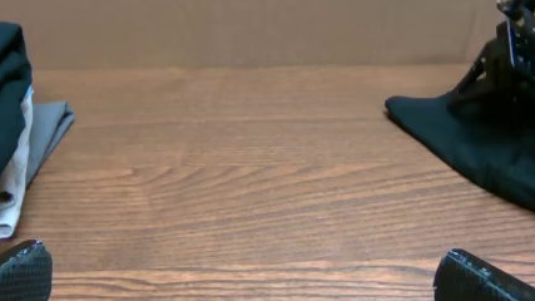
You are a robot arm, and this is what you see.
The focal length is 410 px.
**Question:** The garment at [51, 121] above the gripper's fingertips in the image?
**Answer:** yes

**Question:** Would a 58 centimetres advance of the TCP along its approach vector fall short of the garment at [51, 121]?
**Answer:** no

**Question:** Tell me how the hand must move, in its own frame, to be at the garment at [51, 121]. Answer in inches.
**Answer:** left by 8.1, down by 4.6 and forward by 12.2

